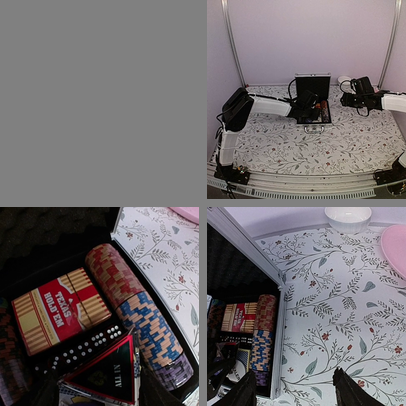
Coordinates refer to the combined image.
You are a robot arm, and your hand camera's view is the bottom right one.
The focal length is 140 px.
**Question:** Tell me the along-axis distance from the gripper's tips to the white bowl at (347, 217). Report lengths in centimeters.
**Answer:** 31.6 cm.

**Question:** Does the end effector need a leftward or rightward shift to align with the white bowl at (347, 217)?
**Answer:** Right.

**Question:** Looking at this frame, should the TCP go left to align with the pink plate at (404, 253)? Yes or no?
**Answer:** No.

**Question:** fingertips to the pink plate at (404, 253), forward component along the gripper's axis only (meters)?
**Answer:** 0.210 m.

